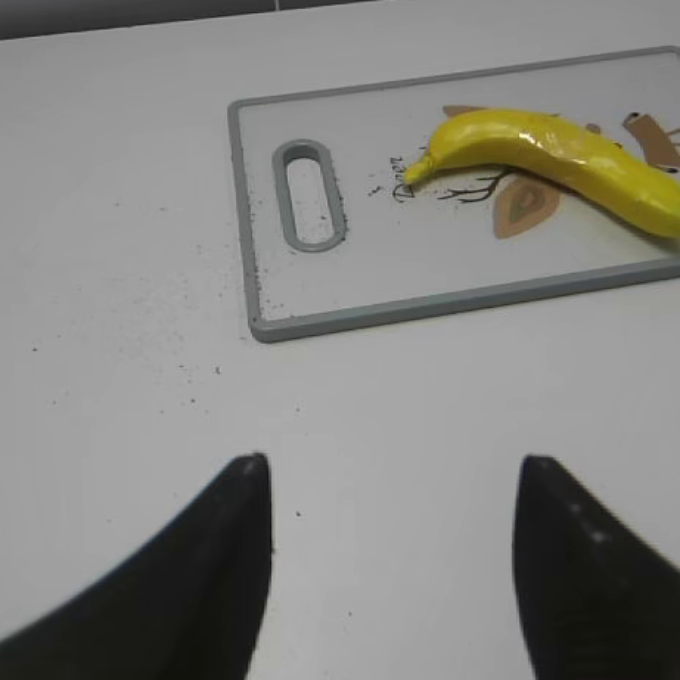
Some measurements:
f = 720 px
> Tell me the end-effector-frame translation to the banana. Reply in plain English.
Move the gripper 110 mm right, 10 mm up and 365 mm forward.
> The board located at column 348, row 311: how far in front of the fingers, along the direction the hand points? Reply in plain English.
292 mm along the approach axis.
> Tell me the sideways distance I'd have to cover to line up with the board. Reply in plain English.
My estimate is 22 mm left.
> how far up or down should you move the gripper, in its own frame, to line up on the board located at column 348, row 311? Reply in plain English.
The gripper's vertical error to the board located at column 348, row 311, expressed in its own frame, is 70 mm down.
